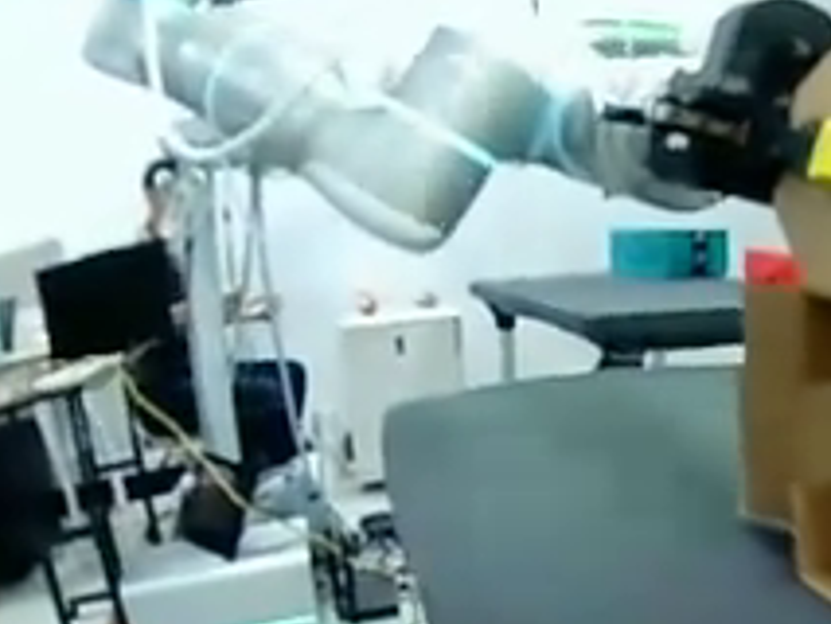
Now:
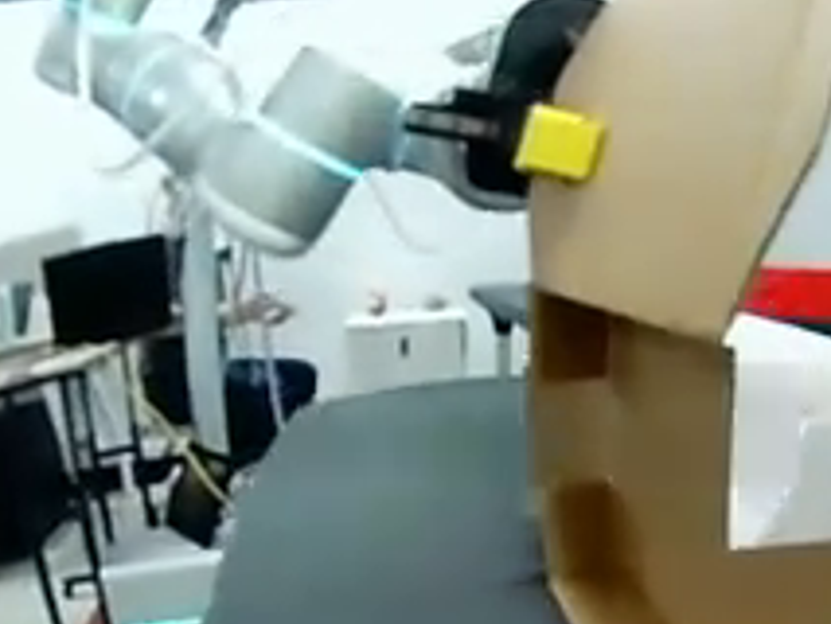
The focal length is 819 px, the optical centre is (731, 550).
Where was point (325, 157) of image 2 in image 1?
[467, 146]
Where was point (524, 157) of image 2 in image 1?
[819, 168]
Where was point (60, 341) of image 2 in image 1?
[58, 355]
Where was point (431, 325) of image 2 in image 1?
[426, 323]
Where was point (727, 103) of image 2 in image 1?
out of view
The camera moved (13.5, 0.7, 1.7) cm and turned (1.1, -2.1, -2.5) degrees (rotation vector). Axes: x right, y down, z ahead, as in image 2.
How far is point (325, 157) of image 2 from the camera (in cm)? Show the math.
Match in image 1: (467, 146)
Lens distortion: too large to triangulate
Depth by eye ≈ 45.4 cm
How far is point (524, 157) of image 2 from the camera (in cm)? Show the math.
Match in image 1: (819, 168)
Lens distortion: too large to triangulate
Depth by eye ≈ 28.5 cm
